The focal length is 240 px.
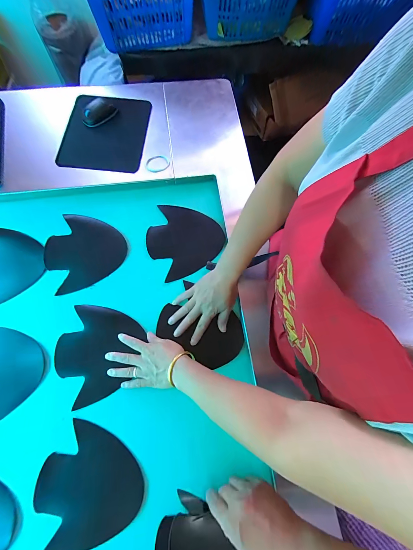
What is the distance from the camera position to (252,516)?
0.331 m

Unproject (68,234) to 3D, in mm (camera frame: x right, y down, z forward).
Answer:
(-337, -97, 586)

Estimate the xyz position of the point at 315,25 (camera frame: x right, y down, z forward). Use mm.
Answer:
(427, -975, 941)

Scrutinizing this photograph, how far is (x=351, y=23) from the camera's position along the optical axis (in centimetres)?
91.9

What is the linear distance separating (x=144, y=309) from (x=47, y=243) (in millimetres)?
290

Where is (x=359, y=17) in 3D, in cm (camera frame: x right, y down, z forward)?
(56.8, -96.0, 89.5)

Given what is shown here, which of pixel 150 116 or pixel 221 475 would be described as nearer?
pixel 221 475

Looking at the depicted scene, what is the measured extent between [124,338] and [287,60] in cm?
127.9

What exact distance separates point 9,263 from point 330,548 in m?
0.759

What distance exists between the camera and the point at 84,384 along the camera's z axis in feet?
1.575

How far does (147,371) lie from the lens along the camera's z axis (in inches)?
18.01

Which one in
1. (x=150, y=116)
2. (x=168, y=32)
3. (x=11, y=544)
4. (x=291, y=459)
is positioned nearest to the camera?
(x=291, y=459)

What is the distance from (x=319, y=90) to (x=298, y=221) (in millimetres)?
1279

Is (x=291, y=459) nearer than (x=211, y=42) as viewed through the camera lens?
Yes

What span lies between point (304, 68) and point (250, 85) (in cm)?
23.8

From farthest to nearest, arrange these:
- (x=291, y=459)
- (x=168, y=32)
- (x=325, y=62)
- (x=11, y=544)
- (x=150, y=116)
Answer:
(x=325, y=62)
(x=168, y=32)
(x=150, y=116)
(x=11, y=544)
(x=291, y=459)

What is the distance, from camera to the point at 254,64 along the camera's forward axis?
40.08 inches

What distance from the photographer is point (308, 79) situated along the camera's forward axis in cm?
108.6

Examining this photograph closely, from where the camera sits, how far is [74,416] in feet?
1.523

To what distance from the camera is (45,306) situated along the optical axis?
52.7cm

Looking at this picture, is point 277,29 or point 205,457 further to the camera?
point 277,29

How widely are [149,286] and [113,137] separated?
44.7 centimetres

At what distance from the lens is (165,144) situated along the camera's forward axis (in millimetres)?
741
